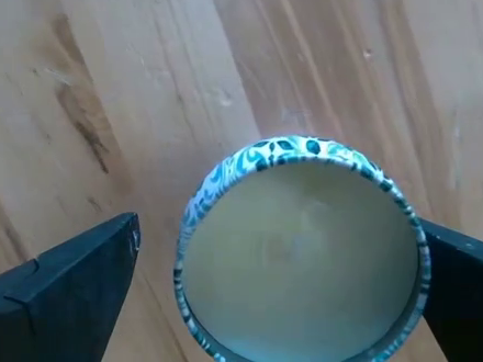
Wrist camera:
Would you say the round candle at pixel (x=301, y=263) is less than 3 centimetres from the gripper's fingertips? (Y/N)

Y

